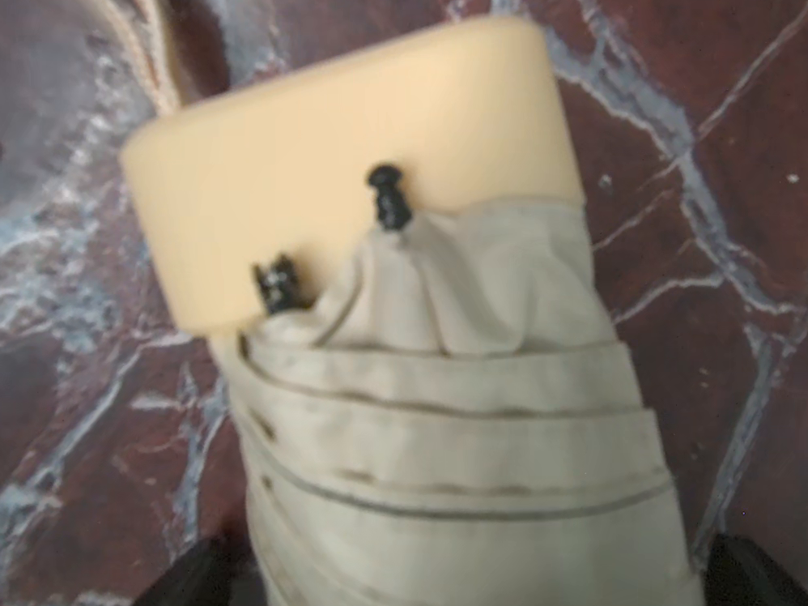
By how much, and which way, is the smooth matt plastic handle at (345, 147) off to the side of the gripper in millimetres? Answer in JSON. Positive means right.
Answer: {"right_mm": -16}
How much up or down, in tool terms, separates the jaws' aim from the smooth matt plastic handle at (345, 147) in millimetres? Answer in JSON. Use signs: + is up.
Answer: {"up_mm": 69}
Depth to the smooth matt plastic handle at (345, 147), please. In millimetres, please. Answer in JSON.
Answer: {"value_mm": 68}
